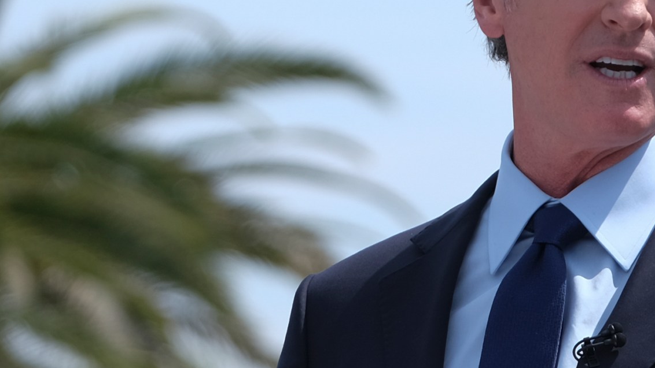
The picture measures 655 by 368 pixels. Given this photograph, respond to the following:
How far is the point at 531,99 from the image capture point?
538cm

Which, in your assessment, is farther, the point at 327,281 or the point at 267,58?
the point at 267,58

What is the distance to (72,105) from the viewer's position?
28.2 meters

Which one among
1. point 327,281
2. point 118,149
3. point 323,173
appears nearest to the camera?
point 327,281

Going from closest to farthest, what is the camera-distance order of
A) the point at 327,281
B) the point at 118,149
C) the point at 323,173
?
1. the point at 327,281
2. the point at 118,149
3. the point at 323,173

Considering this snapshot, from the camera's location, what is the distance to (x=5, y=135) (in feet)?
85.4

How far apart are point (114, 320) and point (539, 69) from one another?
27089mm

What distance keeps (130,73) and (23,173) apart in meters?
2.37

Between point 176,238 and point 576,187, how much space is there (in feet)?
68.5

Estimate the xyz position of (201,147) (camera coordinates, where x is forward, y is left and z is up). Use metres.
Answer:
(31.91, 1.08, 0.32)

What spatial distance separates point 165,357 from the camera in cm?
3000

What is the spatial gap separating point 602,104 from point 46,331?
794 inches

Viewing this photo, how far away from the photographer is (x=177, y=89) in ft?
93.9

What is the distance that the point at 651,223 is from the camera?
5.27 m

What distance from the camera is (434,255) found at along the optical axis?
220 inches

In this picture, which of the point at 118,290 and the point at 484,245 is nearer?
the point at 484,245

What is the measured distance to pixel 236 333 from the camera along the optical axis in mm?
29712

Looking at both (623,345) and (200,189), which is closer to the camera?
(623,345)

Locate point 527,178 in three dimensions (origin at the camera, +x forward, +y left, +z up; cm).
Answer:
(552, -30, 1)

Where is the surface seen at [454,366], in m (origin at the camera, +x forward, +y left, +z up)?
(5.30, -0.18, -0.26)

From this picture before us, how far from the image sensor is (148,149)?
27273 mm

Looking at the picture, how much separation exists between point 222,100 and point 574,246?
23.8m

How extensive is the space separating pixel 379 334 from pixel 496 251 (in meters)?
0.21
